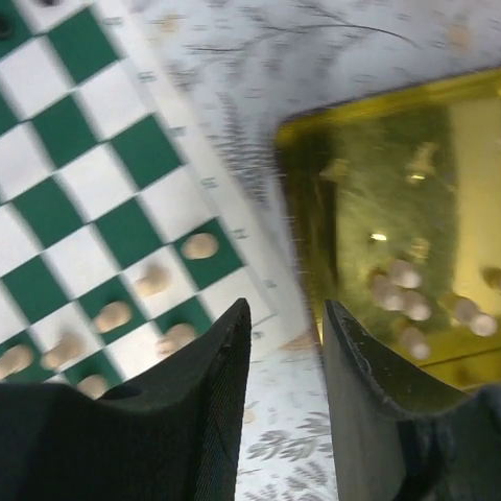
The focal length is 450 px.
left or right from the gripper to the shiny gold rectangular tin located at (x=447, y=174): right
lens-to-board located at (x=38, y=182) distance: 28.3 centimetres
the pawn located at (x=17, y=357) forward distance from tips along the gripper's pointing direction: 5.4 centimetres
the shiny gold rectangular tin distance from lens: 28.0 centimetres
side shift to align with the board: left by 15.8 centimetres
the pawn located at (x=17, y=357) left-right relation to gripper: left
